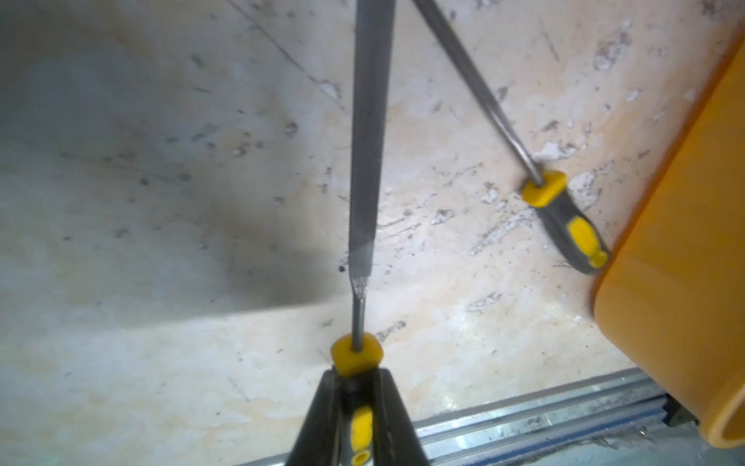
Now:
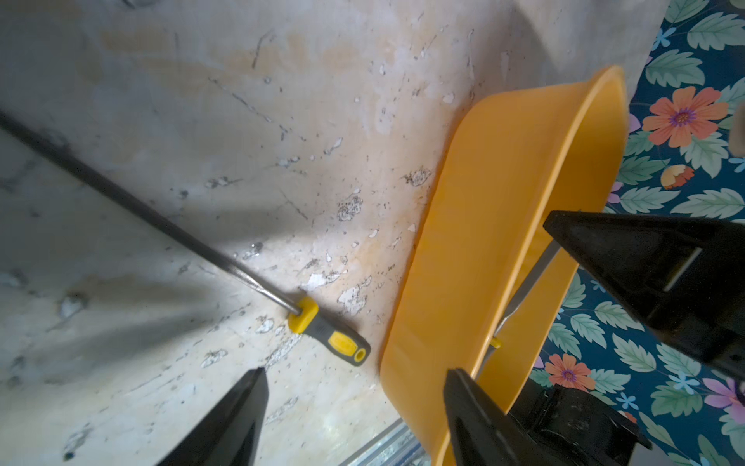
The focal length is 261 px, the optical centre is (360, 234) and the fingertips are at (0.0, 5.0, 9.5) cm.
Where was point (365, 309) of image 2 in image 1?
[595, 209]
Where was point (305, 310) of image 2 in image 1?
[549, 180]
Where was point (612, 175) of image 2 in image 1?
out of view
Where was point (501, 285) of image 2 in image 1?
out of view
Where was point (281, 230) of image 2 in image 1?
[529, 74]
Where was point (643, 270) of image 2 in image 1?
out of view
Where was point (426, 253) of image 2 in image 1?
[713, 135]
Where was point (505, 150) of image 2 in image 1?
out of view
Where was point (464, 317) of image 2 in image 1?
out of view
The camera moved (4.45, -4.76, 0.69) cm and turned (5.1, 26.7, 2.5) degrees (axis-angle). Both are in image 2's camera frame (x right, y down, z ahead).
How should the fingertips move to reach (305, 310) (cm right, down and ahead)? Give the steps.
Match in image 1: (549, 180)
Lens distortion: small
Without the rotation = (549, 180) rotated by (-5.1, -26.7, -2.5) degrees = (400, 207)
Shift in y = 207 - 310 = -103 px
Pixels from centre = 207 - 234 = -27 px
Depth = (focal length * move down - pixels from centre * move ahead) / shift = (261 * (-4.76) - (-27) * 0.69) / (-103) = (-1242.36 - (-18.63)) / (-103) = -1223.73 / (-103) = 11.9 cm
Right of the camera: about -2.5 cm
Down from the camera: about 3.2 cm
From the fingertips = (right, down, depth) - fingertips = (-2.5, 3.2, 11.9) - (0.0, 5.0, 9.5) = (-2.5, -1.8, 2.4) cm
If I closed now, would that point be between the fingertips? no
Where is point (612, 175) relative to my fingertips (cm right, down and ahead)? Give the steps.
Match in image 1: out of view, so can't triangulate
Depth by eye: about 19.5 cm
Right of the camera: about 19.0 cm
Down from the camera: about -4.2 cm
From the fingertips = (right, down, depth) - fingertips = (19.0, -4.2, 19.5) - (0.0, 5.0, 9.5) = (19.0, -9.2, 10.0) cm
If I closed now, would that point be between the fingertips? no
